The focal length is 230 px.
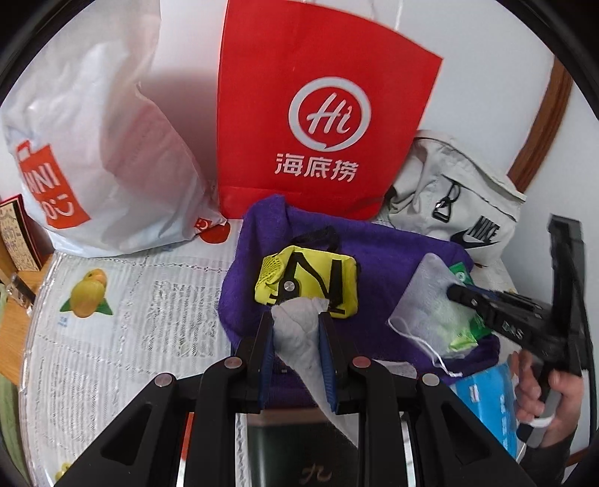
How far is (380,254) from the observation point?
30.4 centimetres

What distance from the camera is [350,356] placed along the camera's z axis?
8.4 centimetres

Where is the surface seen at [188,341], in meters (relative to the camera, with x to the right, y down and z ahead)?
(-0.102, 0.077, 0.193)

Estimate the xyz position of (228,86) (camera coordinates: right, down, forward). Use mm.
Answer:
(-63, -162, 163)

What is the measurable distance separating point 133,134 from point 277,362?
233 mm

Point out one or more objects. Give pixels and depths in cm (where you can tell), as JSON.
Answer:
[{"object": "fruit-print table cover", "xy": [131, 318], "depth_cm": 18.8}, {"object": "red paper bag", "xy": [318, 112], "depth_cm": 19.4}, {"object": "blue pack", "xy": [490, 401]}, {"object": "crumpled white tissue", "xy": [300, 337], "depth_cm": 12.1}, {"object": "white plastic shopping bag", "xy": [94, 150]}, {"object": "purple towel", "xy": [382, 255], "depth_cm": 30.4}]

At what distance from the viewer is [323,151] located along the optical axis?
0.23m

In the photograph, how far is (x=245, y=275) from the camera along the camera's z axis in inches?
8.40

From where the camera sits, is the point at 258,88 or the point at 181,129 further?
the point at 181,129

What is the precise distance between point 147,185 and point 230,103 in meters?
0.11

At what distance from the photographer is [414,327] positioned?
23.4cm

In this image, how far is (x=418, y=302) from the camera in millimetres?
245

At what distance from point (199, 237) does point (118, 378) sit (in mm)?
192

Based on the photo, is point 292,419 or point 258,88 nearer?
point 292,419

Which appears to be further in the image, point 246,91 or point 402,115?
point 402,115

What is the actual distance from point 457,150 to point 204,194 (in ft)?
1.17

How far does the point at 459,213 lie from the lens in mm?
283

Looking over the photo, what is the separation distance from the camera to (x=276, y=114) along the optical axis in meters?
0.19
